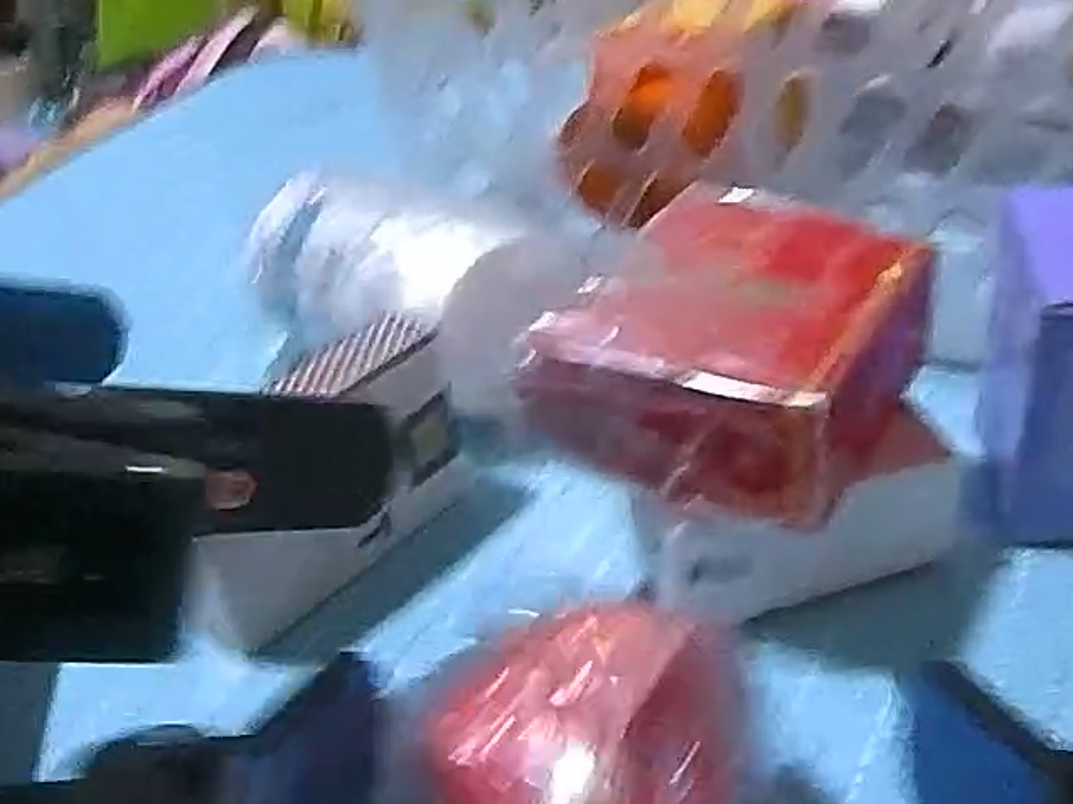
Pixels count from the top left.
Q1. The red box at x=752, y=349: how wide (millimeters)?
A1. 52mm

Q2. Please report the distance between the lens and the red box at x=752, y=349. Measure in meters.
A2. 0.177m

